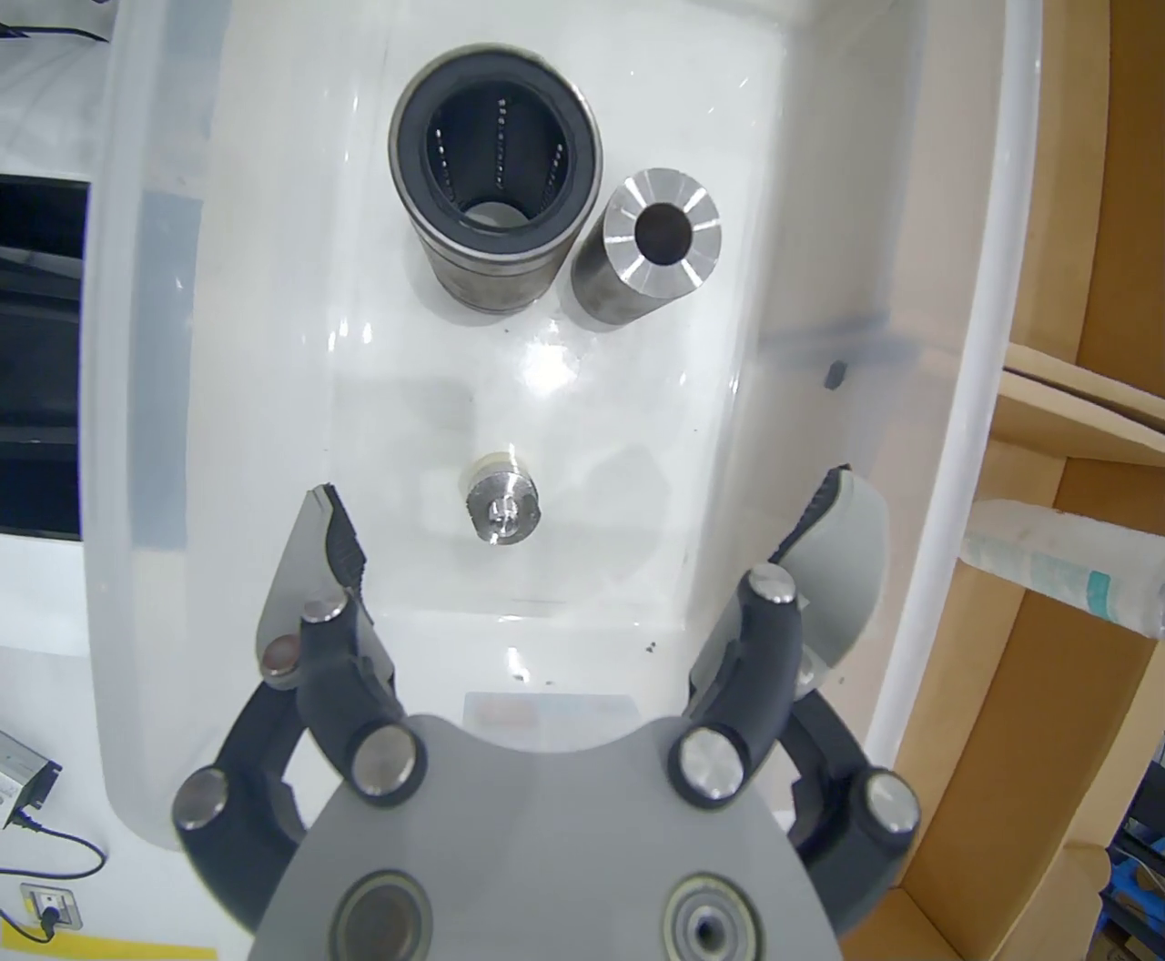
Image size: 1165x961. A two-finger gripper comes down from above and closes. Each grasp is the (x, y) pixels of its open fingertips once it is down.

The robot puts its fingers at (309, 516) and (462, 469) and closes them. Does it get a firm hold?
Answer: No

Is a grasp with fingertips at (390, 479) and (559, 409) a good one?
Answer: No

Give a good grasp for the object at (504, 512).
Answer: [[443, 498], [560, 485]]

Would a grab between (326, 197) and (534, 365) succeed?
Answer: No

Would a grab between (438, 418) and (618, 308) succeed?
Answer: No

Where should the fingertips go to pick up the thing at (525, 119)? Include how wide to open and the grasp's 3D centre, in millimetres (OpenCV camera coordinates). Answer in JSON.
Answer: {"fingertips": [[368, 187], [613, 217]], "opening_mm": 73, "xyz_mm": [-22, -78, 129]}

